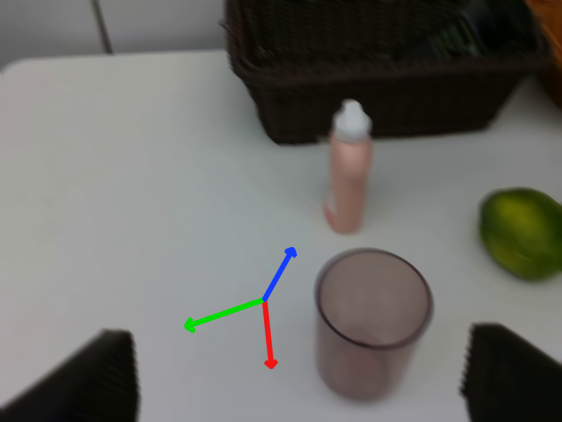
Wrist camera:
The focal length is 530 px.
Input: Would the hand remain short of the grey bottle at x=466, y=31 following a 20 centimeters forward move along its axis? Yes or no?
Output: Yes
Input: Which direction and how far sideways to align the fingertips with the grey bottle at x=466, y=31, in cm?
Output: 16.1 centimeters right
